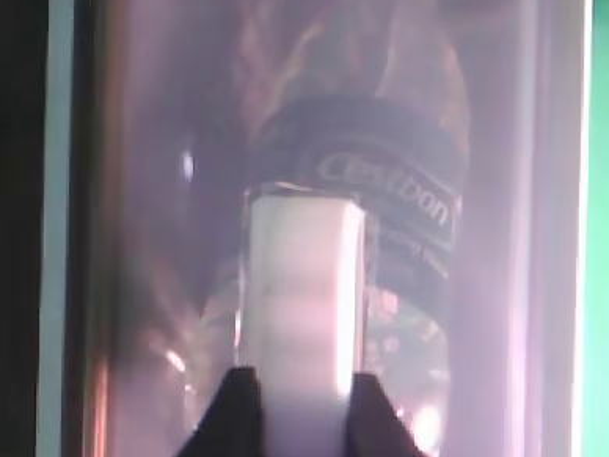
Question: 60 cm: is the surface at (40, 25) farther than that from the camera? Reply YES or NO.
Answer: NO

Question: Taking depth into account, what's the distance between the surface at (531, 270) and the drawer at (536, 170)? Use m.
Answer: 0.034

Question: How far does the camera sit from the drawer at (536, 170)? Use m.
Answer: 0.262

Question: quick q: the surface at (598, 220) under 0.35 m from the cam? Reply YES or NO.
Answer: NO

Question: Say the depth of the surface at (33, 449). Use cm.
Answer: 33.0

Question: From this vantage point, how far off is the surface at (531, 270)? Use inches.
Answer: 10.3

